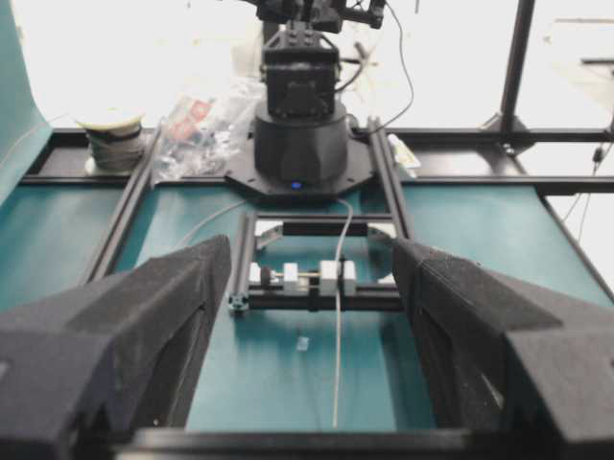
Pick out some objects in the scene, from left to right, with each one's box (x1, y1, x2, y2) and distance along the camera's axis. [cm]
1. wire spool: [76, 108, 145, 175], 84.6 cm
2. clear plastic bag: [153, 78, 266, 184], 90.6 cm
3. black aluminum frame: [228, 213, 403, 314], 57.0 cm

